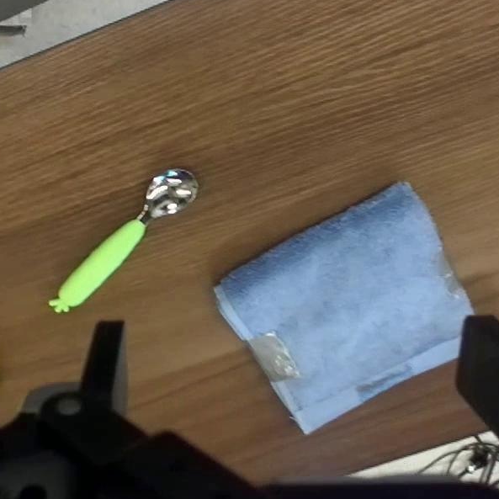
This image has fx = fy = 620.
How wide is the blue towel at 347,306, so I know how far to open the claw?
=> ~0.163 m
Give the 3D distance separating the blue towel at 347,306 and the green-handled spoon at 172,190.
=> ~0.166 m
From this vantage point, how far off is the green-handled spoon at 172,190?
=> ~0.450 m
